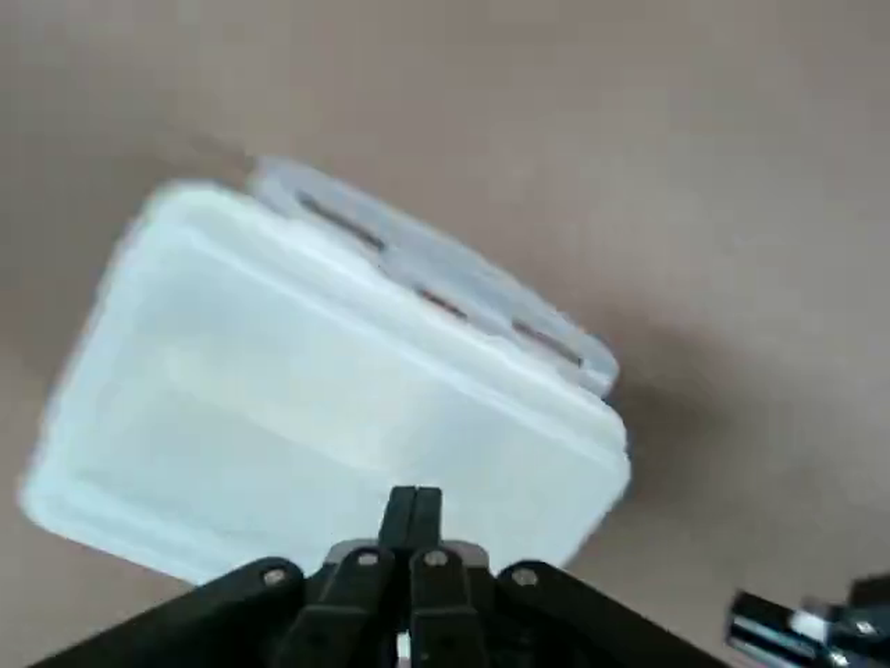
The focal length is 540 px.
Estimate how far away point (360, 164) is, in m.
0.30
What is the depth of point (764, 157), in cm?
32.8
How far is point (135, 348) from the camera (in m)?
0.20
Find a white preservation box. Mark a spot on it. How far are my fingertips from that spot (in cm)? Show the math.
Where the fingertips would meet: at (418, 516), depth ≈ 15.6 cm
White preservation box: at (295, 354), depth ≈ 20.0 cm
Ahead = object depth - fingertip depth = 20.0 - 15.6 = 4.4 cm
Right of the fingertips ≈ -4.8 cm
Down from the fingertips ≈ -4.6 cm
Distance = √(ahead² + right² + down²) = √(4.4² + (-4.8)² + (-4.6)²) = 8.0 cm
